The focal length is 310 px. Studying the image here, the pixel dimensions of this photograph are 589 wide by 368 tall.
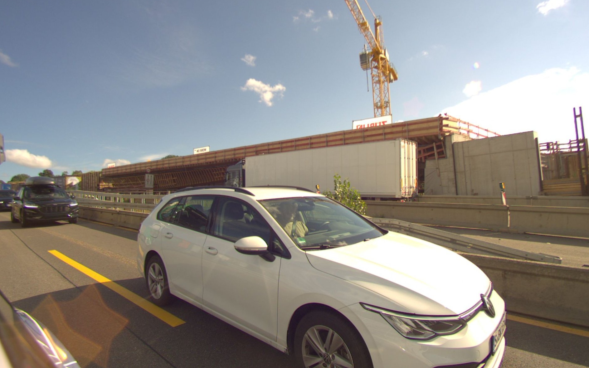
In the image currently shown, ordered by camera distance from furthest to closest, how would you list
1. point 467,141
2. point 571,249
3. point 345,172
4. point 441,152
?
point 441,152, point 467,141, point 345,172, point 571,249

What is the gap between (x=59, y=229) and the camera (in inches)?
459

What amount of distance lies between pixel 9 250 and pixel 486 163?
2409 cm

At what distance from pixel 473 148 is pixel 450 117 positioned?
3.64 meters

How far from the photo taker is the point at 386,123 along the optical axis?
79.9 feet

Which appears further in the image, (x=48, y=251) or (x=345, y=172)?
(x=345, y=172)

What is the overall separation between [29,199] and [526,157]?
26.4 metres

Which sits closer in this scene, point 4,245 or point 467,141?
point 4,245

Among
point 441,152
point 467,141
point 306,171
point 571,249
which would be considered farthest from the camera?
point 441,152

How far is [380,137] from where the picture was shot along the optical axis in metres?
24.6

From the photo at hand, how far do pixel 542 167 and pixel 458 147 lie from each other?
4833mm

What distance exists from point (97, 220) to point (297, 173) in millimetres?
12714

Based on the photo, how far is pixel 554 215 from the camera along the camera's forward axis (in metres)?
8.61

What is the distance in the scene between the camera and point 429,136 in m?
22.4

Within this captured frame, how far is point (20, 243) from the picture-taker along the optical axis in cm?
848

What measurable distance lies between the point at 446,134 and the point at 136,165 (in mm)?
47306

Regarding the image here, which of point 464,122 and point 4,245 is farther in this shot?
point 464,122

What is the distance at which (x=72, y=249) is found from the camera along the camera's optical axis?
25.0 ft

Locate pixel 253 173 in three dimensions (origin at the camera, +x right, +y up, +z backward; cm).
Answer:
(-355, 91, -2671)

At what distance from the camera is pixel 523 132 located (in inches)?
780

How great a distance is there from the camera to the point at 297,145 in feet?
98.3

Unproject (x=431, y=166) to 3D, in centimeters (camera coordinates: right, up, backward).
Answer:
(819, 102, -1871)

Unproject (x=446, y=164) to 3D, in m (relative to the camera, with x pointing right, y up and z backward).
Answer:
(10.90, 1.33, -22.35)
